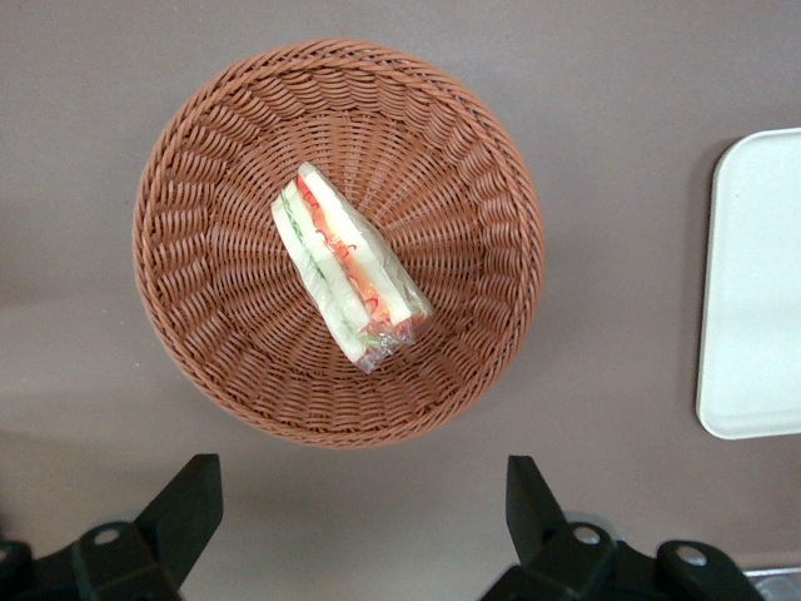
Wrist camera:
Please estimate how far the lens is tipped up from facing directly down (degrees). approx. 15°
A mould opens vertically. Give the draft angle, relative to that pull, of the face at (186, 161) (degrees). approx. 29°
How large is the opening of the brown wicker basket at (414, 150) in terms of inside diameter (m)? approx. 0.273 metres
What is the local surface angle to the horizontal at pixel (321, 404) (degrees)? approx. 57°
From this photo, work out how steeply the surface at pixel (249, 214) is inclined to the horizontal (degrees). approx. 9°
